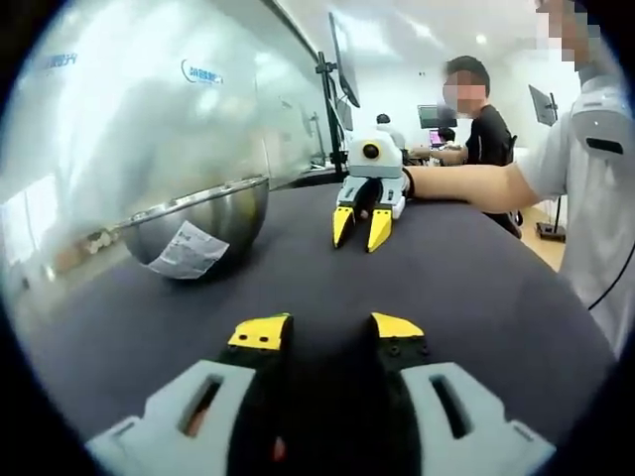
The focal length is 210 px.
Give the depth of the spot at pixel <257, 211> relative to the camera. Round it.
About 21 cm
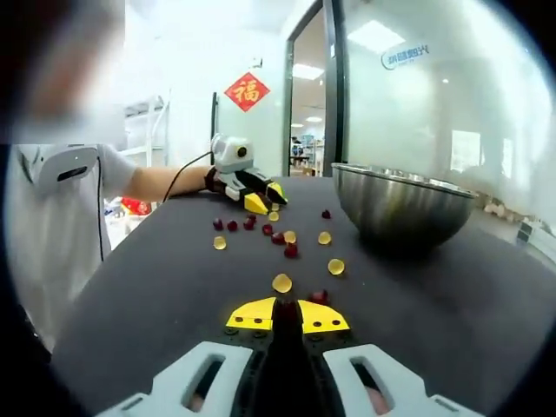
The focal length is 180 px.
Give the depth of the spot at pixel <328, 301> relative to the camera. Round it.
About 12 cm
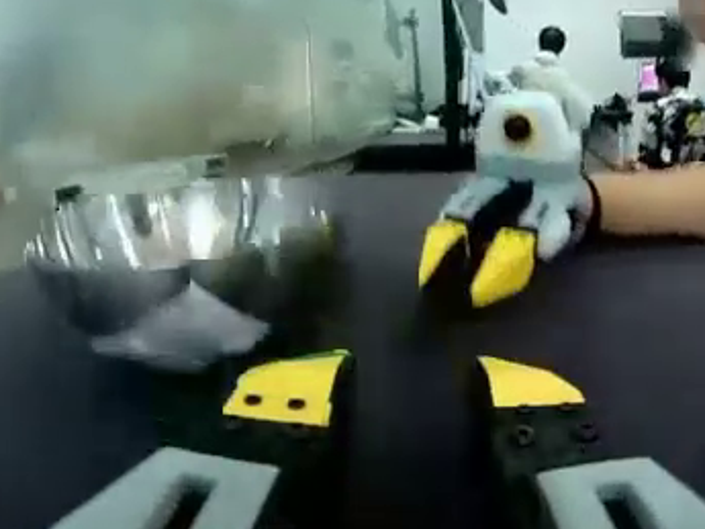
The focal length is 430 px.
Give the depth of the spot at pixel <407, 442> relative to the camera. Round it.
About 19 cm
